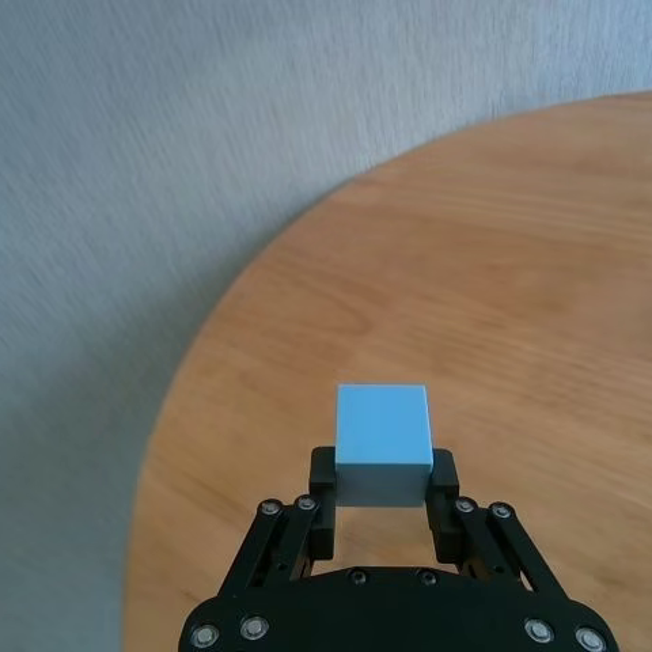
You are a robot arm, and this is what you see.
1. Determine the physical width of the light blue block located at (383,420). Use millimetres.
30 mm
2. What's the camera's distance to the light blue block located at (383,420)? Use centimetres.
17.4 cm
